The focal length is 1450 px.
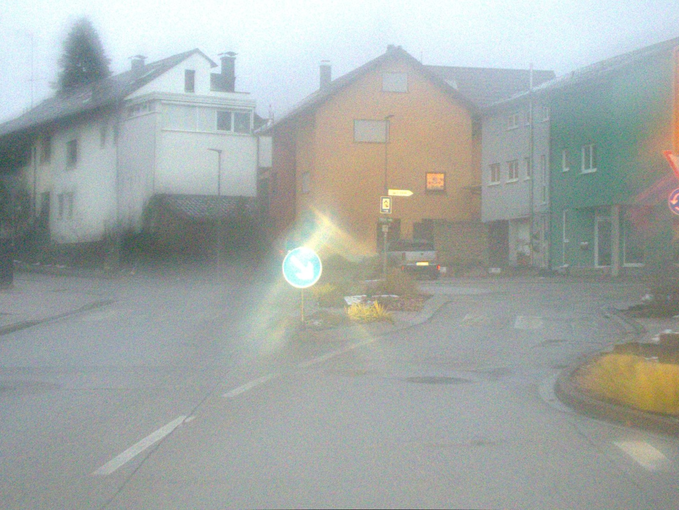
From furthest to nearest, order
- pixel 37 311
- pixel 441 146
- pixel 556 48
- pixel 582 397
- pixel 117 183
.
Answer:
1. pixel 441 146
2. pixel 117 183
3. pixel 37 311
4. pixel 556 48
5. pixel 582 397

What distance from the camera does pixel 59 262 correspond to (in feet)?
225

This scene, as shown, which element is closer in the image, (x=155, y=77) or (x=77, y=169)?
(x=155, y=77)

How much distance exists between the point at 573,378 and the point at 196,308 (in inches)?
293

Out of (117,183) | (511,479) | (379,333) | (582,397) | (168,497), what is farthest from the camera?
(117,183)

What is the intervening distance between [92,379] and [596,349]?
5534 mm

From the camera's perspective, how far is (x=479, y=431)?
466 inches

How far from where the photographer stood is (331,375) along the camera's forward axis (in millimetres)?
21777

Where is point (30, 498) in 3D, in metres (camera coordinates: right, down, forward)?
(-1.80, 1.41, 8.52)

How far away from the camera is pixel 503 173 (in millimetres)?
72592

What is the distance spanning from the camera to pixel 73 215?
7065cm

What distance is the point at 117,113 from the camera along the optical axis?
213ft

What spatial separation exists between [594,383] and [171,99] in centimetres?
4664

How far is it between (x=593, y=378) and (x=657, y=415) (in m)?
3.62

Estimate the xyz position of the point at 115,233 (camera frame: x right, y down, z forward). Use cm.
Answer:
(-1011, -93, 6566)

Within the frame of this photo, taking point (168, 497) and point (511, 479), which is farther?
point (511, 479)

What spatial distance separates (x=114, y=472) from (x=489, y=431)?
11.7 ft

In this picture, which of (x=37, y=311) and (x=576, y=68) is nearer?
(x=576, y=68)

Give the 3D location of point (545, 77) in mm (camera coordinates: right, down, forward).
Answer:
(2292, -1957, 16146)

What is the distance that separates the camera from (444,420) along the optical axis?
1237 centimetres

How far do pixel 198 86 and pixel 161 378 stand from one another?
50.1m

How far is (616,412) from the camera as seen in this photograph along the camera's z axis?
12740 mm

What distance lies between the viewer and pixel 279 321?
2176cm
